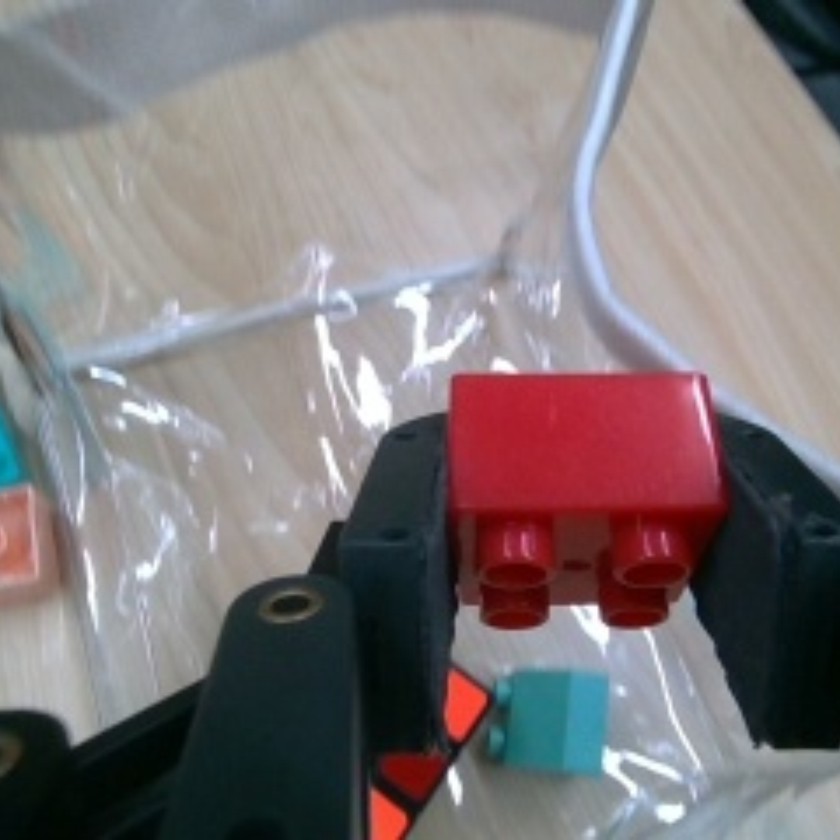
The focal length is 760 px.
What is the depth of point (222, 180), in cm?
33.4
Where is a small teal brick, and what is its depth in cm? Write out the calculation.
Location: (551, 733)
Edge pixels: (506, 717), (604, 725)
Span in the image = √((604 − 506)² + (725 − 717)²) = 98 px
Physical span ≈ 3.2 cm
Depth = focal length × physical span ÷ span in the image = 760 × 3.2 ÷ 98 = 24.8 cm
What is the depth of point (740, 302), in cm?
36.8
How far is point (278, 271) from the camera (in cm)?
32.0
